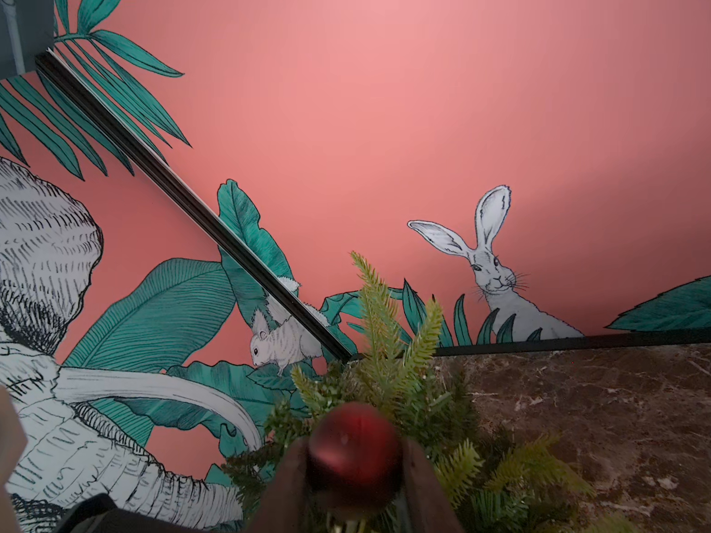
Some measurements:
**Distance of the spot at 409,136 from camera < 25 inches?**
Yes

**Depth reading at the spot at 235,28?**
17.1 inches

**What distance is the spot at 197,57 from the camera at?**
19.4 inches

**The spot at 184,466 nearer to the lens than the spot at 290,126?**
No

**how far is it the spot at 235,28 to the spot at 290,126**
5.3 inches

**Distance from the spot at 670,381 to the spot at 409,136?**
17.2 inches

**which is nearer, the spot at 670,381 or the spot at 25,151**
The spot at 670,381

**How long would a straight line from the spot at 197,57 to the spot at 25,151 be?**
15.2 inches

